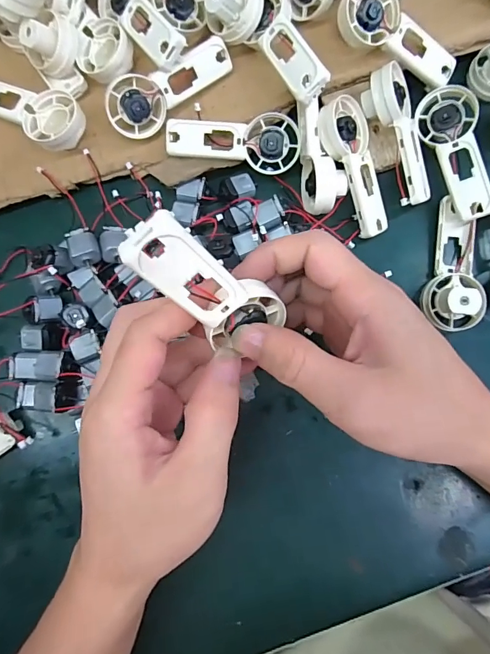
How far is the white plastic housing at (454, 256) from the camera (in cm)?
28.4
